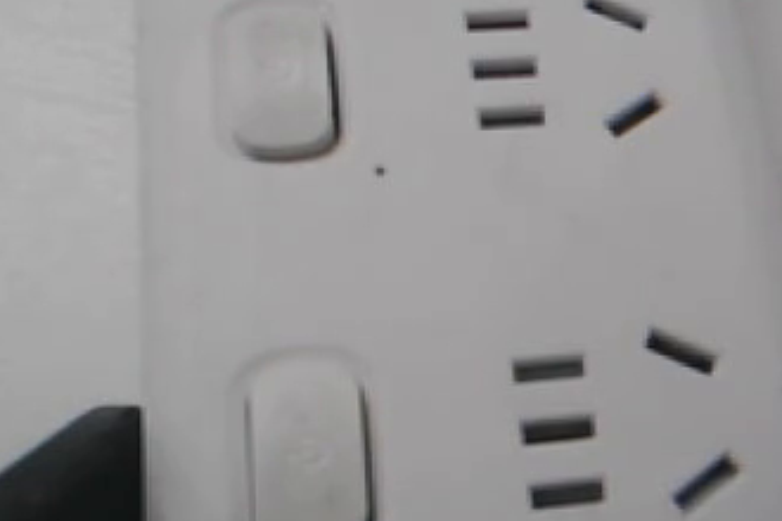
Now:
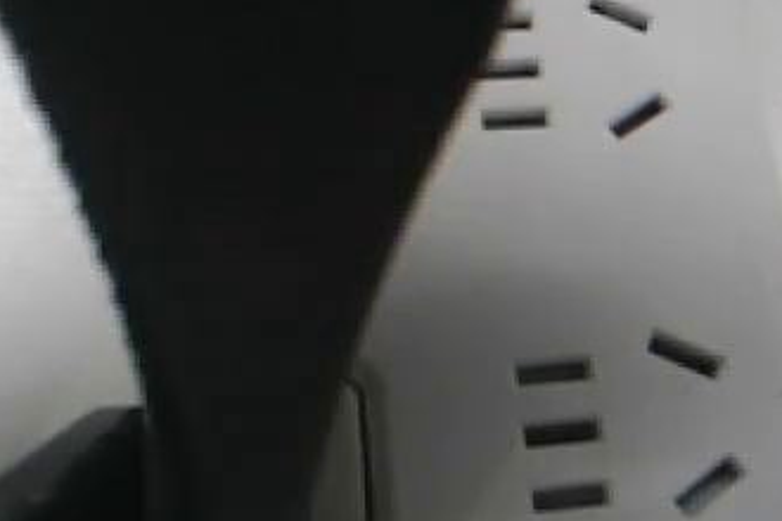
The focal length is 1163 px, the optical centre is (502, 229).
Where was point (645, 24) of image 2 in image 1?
[642, 22]
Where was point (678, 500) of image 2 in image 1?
[677, 497]
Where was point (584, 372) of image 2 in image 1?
[580, 369]
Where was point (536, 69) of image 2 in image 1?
[533, 68]
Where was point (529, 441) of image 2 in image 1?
[526, 438]
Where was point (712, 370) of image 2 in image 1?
[708, 367]
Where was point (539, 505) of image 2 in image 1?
[537, 502]
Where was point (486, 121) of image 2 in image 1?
[483, 120]
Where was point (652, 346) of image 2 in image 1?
[649, 343]
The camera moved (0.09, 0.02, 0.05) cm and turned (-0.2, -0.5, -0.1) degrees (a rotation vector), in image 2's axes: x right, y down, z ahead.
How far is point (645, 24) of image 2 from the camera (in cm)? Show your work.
Match in image 1: (642, 22)
Lens distortion: small
Corrected for the turn = (642, 22) rotated by (0.2, 0.5, 0.1) degrees = (653, 18)
Shift in x = 653 − 645 = 8 px, too small to triangulate
Estimated depth ≈ 13.4 cm
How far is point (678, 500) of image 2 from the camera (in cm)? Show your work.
Match in image 1: (677, 497)
Lens distortion: small
Corrected for the turn = (677, 497) rotated by (0.2, 0.5, 0.1) degrees = (687, 493)
Shift in x = 687 − 678 = 9 px, too small to triangulate
Estimated depth ≈ 11.3 cm
